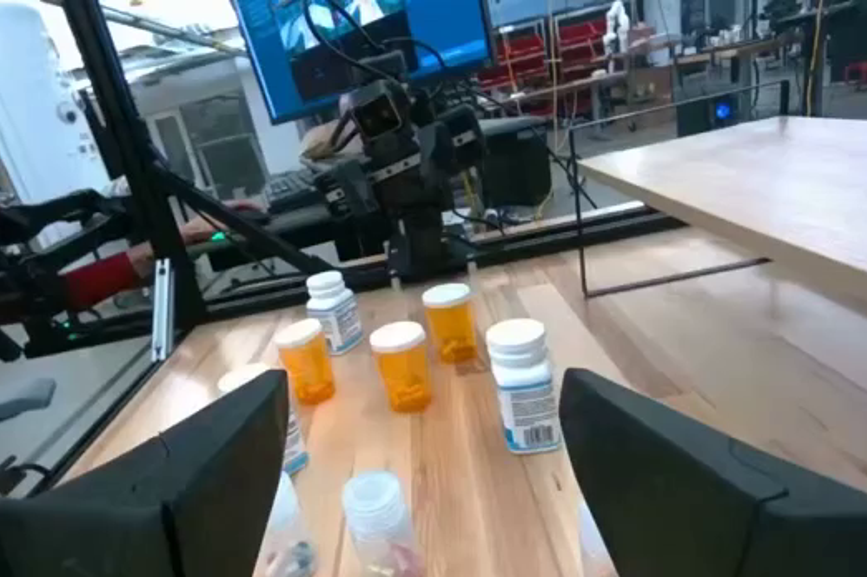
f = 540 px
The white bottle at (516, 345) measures 3 centimeters across.
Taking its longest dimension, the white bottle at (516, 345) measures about 9 centimeters.
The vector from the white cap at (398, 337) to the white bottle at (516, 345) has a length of 12 centimeters.
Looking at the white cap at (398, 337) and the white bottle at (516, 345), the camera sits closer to the white bottle.
